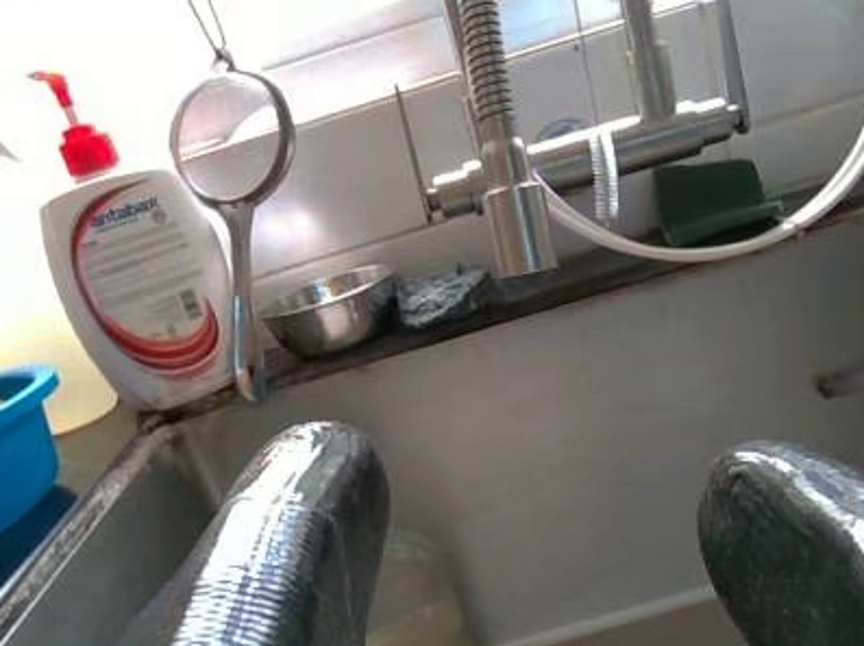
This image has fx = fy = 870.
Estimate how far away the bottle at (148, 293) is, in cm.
48.8
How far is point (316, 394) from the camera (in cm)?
52.1
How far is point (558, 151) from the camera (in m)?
0.494
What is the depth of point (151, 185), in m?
0.485
